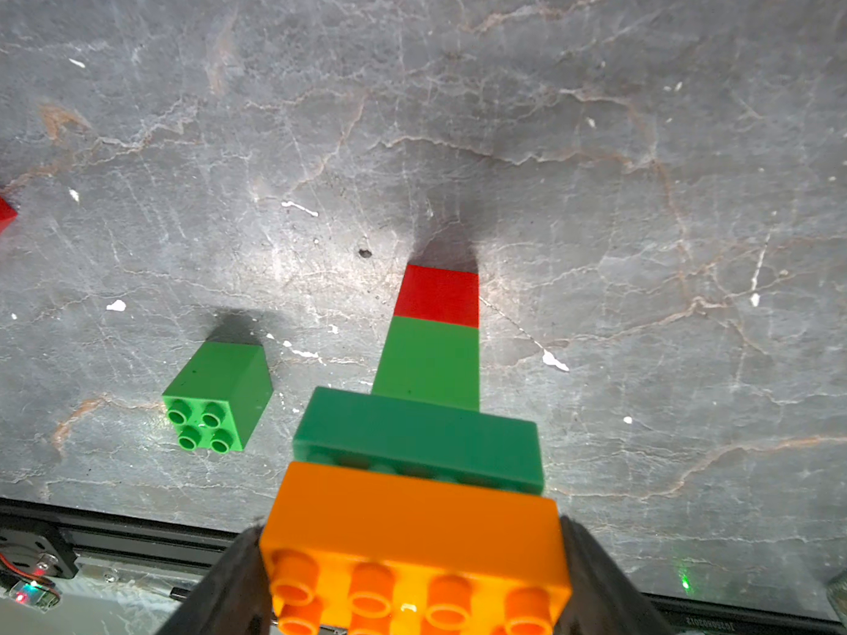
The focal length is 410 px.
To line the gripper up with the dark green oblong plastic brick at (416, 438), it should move 0.0 inches to the left and 0.5 inches up.
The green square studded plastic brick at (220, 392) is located 5.0 inches from the end effector's fingertips.
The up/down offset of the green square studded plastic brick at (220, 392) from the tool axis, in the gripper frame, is 1.0 inches down.
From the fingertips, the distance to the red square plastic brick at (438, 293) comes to 3.6 inches.
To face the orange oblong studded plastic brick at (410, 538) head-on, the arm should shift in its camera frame up.
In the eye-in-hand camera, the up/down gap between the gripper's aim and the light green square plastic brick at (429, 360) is 0.6 inches up.
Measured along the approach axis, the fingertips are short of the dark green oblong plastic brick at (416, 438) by 0.7 inches.
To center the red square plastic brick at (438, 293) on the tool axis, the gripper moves 0.3 inches to the right and 0.8 inches up.
